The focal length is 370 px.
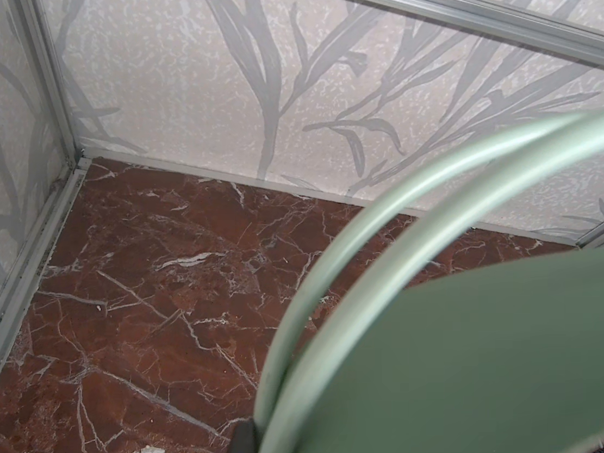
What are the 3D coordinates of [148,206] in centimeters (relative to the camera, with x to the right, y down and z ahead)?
(-29.1, -3.4, 66.4)

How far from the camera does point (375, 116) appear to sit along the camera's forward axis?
695 mm

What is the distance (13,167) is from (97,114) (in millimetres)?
176

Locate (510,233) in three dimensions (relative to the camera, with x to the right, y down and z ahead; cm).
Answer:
(47.9, 1.8, 90.2)

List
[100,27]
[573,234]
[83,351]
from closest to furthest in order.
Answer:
[83,351]
[100,27]
[573,234]

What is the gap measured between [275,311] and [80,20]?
1.737 feet

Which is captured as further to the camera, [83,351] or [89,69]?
[89,69]

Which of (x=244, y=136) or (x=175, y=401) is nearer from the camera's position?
(x=175, y=401)

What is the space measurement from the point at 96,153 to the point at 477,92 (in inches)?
28.32

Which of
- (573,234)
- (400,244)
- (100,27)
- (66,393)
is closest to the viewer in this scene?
(400,244)

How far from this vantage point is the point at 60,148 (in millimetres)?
688

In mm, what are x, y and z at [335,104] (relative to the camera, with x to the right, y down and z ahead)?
(56, -204, 676)

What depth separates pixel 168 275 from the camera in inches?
23.68

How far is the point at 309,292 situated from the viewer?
0.084 metres

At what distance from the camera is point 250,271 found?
65.0 cm

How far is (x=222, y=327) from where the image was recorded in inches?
22.84

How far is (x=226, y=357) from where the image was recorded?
556 mm

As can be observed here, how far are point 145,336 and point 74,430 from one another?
141 mm

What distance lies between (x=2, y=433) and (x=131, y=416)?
0.154 m

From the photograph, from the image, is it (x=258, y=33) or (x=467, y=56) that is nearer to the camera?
(x=258, y=33)

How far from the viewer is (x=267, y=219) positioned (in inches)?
28.54

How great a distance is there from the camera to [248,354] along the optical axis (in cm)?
56.7

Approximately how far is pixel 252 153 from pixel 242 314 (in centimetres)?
31.6
